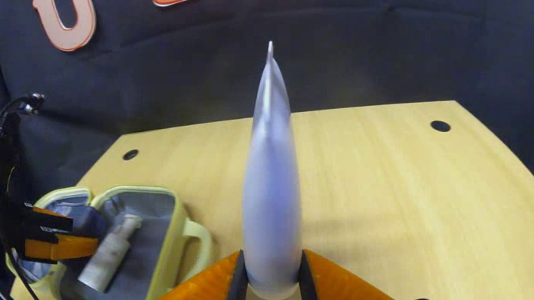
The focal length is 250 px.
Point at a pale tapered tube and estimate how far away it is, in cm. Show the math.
Pixel: (270, 195)
Edges: (246, 171), (297, 170)
Size in pixels = sqrt((297 - 246)^2 + (171 - 170)^2) = 51 px
Physical size: about 2.4 cm
Depth = focal length * physical size / size in pixels = 250 * 2.4 / 51 = 11.8 cm
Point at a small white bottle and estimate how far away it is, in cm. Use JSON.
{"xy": [110, 254], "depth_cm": 30.9}
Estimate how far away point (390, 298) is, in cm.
7.7
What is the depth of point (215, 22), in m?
0.45
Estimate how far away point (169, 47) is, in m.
0.49
